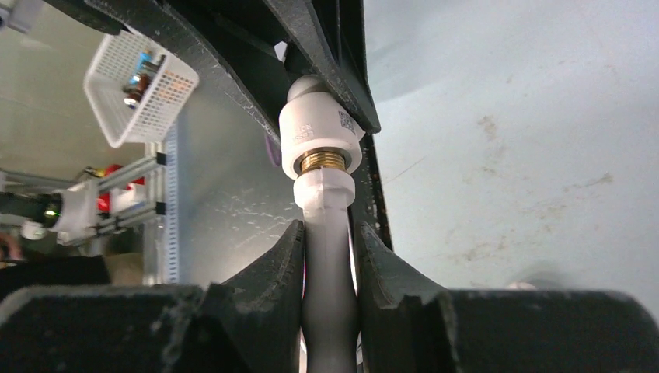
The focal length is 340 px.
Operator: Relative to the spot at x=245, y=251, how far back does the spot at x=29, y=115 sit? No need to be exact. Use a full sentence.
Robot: The additional distance from the camera to the spot at x=29, y=115, beyond the spot at x=245, y=251, is 104 cm.
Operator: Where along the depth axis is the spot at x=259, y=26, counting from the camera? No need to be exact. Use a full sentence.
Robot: Seen from the camera, the spot at x=259, y=26 lies at a depth of 18 cm.
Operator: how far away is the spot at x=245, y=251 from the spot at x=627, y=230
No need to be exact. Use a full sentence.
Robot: The 3D distance between the spot at x=627, y=230 and the spot at x=245, y=251 comes to 56 cm.
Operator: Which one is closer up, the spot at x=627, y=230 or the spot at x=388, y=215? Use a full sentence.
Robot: Out of the spot at x=627, y=230 and the spot at x=388, y=215, closest to the camera is the spot at x=627, y=230.
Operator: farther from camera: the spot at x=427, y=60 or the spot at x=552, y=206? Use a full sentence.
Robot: In terms of distance to the camera, between the spot at x=427, y=60 and the spot at x=552, y=206 the larger belongs to the spot at x=427, y=60.
